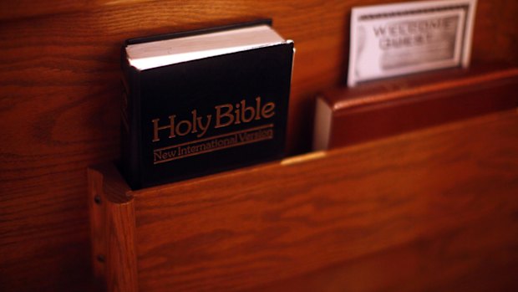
### please estimate depth for the black hardcover book seen at 204,102
1. 54.0cm
2. 89.0cm
2

### In this picture, how far from the camera is the spot at pixel 328,21?
1. 97.1cm
2. 187.0cm
1

### What's the depth of the spot at pixel 158,86 in this frame?
1. 434.8cm
2. 253.4cm
3. 86.0cm
4. 147.6cm
3

### Is the spot at pixel 129,61 less than 210cm from the camera?
1. Yes
2. No
1

### Q: distance between the black hardcover book seen at 204,102 and the spot at pixel 43,42?
1. 26.8cm
2. 14.1cm
2

### Is the gap between the camera and the spot at pixel 43,42 smaller than 40cm?
1. Yes
2. No
2

